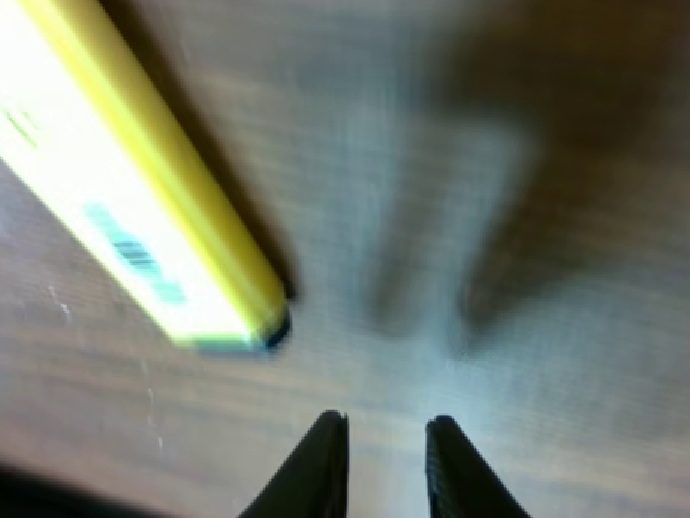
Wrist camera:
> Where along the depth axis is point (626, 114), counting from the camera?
56 mm
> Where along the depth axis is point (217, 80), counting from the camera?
72 mm
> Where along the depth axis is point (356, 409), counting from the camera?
129 mm
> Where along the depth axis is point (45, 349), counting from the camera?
164 mm
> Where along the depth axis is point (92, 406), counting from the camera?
190 mm
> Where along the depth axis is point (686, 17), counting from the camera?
47 mm
